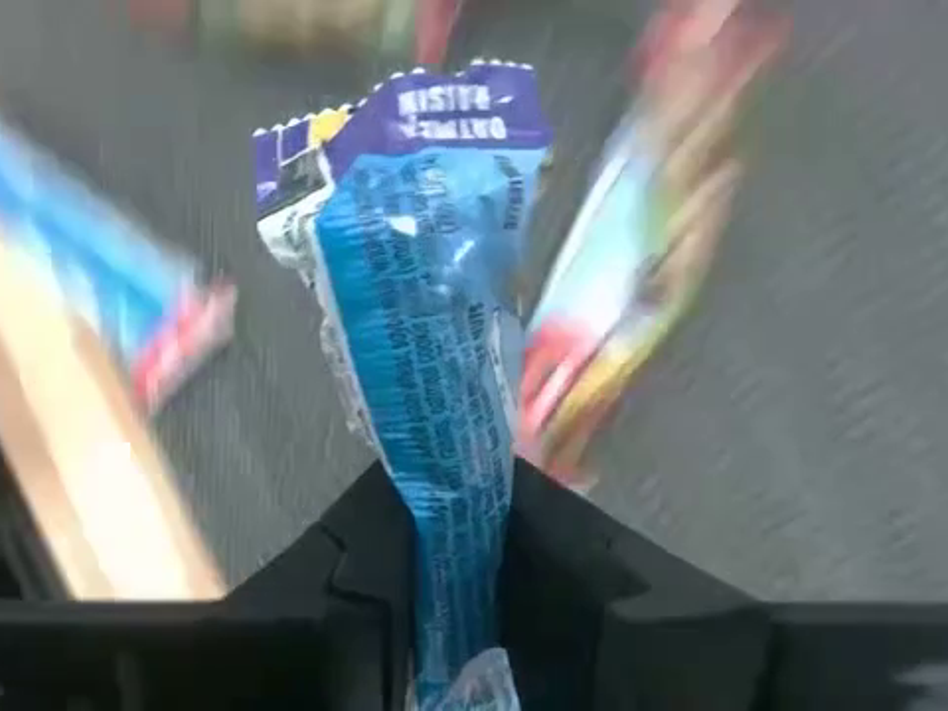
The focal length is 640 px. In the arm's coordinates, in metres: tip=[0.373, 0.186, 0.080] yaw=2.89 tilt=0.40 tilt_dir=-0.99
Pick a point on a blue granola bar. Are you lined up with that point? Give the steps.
Blue granola bar: pixel (423, 315)
Going straight down, the gripper lands at: (512, 391)
Gap right in the image ≈ 0.004 m
Gap up in the image ≈ 0.027 m
Image right, in the arm's axes = (cos(yaw), sin(yaw)) = (cos(2.89), sin(2.89)) = (-0.969, 0.249)
Image up, in the arm's axes = (-sin(yaw), cos(yaw)) = (-0.249, -0.969)
Move = gap right × image right + gap up × image up = 0.004 × (-0.969, 0.249) + 0.027 × (-0.249, -0.969) = (-0.011, -0.025) m
Target = tip + move = (0.373, 0.186) + (-0.011, -0.025) = (0.362, 0.161) m
Length of the move = √((-0.011)² + (-0.025)²) = 0.027 m
Lined up (within 0.02 m)? 0.027 ≥ 0.02, so no
